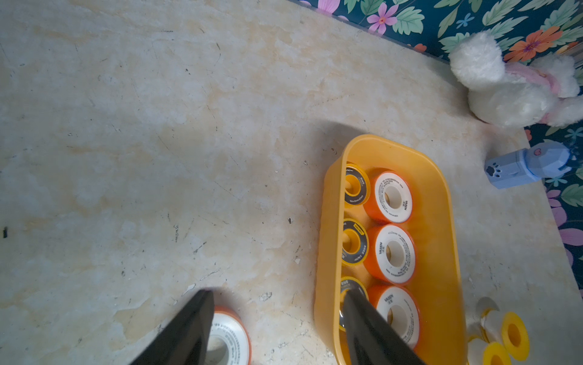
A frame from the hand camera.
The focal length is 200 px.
**Treated as a south-up map, would the sealing tape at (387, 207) lie to the north of the yellow spool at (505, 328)? Answer in JSON.**
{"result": "no"}

**Putting the sealing tape into the spot the yellow spool currently occupies means moving it which way in the image, left or right? Answer in JSON.**
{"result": "right"}

**After giving the photo a quarter turn to the right, is the gripper below or above the sealing tape? Answer in JSON.**
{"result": "above"}

